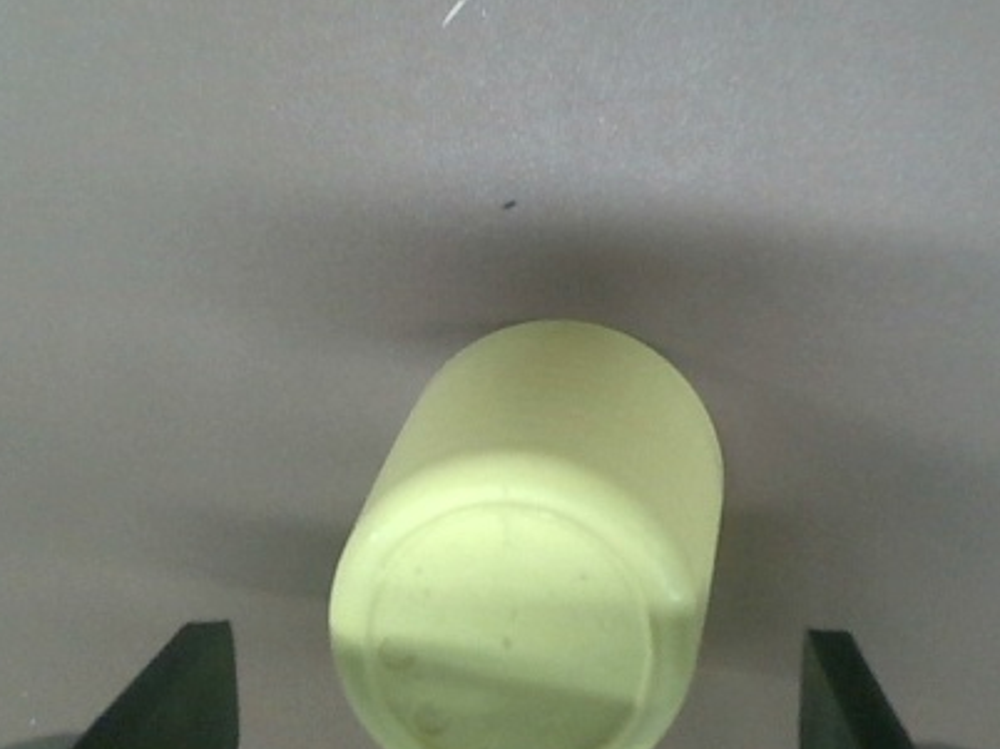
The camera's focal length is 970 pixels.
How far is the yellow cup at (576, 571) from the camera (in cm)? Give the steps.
Actual span ≈ 5.3 cm
Endpoints: (360, 518), (705, 604)
Apparent span = √((705 − 360)² + (604 − 518)²) = 356 px
Distance = focal length × actual span ÷ apparent span = 970 × 5.3 ÷ 356 = 14.4 cm
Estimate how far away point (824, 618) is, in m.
0.22
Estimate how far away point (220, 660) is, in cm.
14.4
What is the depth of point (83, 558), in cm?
23.2
